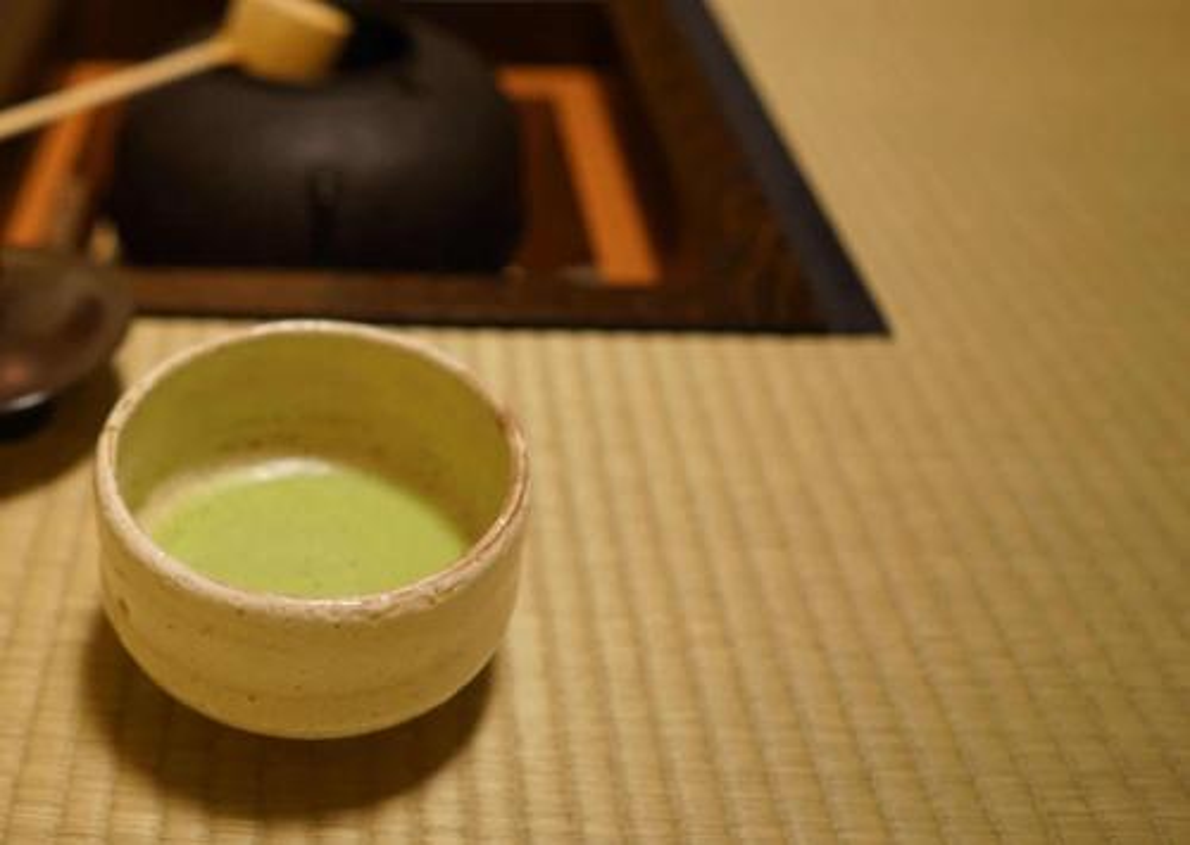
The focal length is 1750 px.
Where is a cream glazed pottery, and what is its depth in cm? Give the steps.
Position in the image: (310, 631)
Endpoints: (272, 731), (353, 327)
Size in the image = sqrt((353 - 272)**2 + (731 - 327)**2) = 412 px
True size ~ 11.3 cm
Distance = focal length * true size / size in the image = 1750 * 11.3 / 412 = 48.0 cm
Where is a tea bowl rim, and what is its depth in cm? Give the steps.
Position in the image: (312, 605)
Endpoints: (94, 472), (527, 501)
Size in the image = sqrt((527 - 94)**2 + (501 - 472)**2) = 434 px
True size ~ 11.2 cm
Distance = focal length * true size / size in the image = 1750 * 11.2 / 434 = 45.2 cm
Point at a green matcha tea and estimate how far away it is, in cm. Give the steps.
Position in the image: (305, 529)
Endpoints: (148, 520), (465, 539)
Size in the image = sqrt((465 - 148)**2 + (539 - 520)**2) = 318 px
True size ~ 9.7 cm
Distance = focal length * true size / size in the image = 1750 * 9.7 / 318 = 53.4 cm
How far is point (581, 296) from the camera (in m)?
0.697
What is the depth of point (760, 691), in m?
0.542
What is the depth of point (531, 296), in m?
0.694
